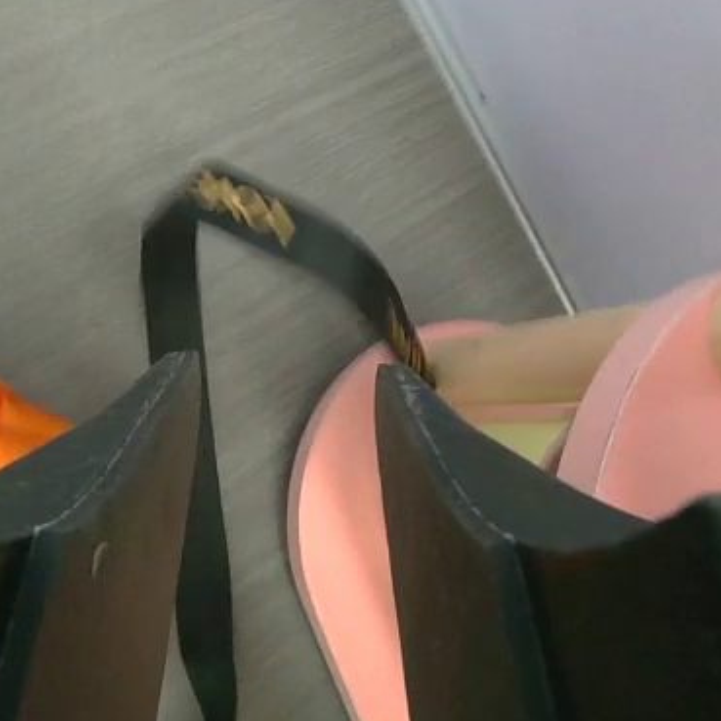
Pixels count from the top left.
Right or left: which direction should I push the gold-lettered black ribbon near (192, 210) to widen its gap from the photo's centre line?
Left
Once the photo is flipped top to bottom, which side of the frame holds the gold-lettered black ribbon near (192, 210), left or right?
Left
